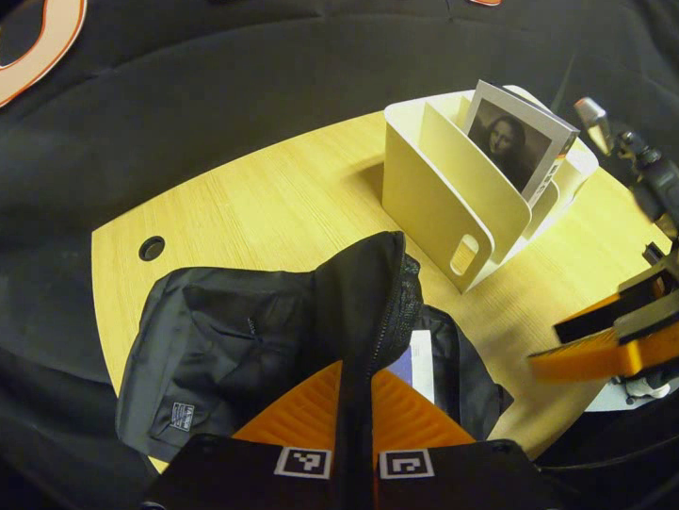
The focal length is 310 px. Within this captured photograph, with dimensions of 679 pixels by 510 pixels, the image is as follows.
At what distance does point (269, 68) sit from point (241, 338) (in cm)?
50.3

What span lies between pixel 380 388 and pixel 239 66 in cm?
55.1

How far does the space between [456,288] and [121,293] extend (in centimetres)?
58.9

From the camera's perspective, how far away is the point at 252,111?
0.513 metres

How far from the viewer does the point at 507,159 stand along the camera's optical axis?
0.379 metres

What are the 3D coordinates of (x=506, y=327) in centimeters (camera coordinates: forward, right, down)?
(39.1, 24.9, 12.5)

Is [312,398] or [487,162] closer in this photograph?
[312,398]

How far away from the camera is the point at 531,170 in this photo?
34.8 cm

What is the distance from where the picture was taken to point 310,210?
528 millimetres

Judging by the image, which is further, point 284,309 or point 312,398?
point 284,309

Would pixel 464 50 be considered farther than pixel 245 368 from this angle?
Yes

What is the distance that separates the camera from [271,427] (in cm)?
8.7

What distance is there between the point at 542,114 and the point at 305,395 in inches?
16.52

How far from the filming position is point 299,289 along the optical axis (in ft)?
1.181

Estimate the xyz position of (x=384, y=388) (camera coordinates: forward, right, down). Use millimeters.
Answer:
(116, 19, 65)

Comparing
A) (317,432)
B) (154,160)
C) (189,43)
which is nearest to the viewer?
(317,432)

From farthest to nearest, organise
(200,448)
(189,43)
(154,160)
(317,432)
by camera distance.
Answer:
(154,160) → (189,43) → (317,432) → (200,448)

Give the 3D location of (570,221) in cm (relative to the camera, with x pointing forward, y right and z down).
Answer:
(49.3, 48.2, -7.9)

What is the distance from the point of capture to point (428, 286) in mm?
439

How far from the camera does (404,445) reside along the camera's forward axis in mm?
77

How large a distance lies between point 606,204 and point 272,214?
0.775 metres

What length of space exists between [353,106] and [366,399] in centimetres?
70.0

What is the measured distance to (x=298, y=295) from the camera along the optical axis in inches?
14.03
